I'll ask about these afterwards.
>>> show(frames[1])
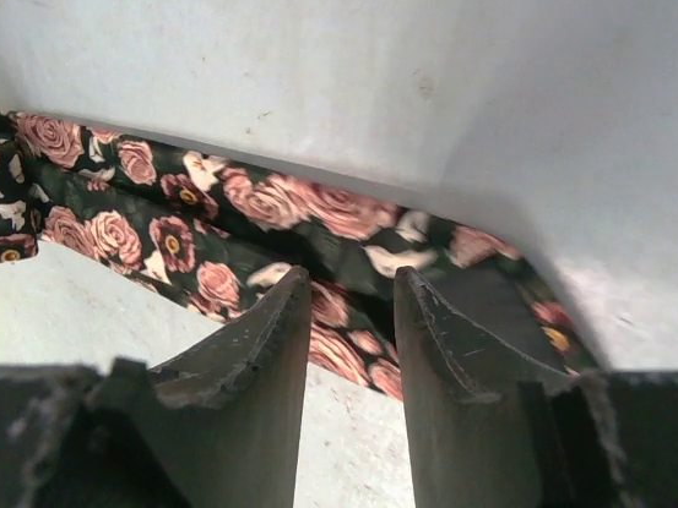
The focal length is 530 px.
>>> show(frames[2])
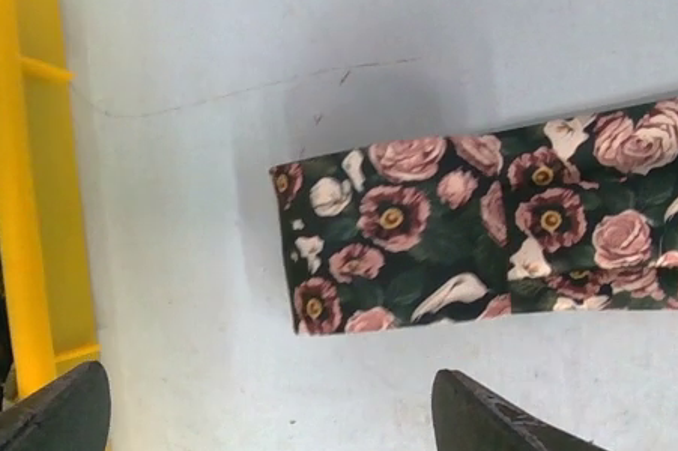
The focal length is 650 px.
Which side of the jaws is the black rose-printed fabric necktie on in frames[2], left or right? right
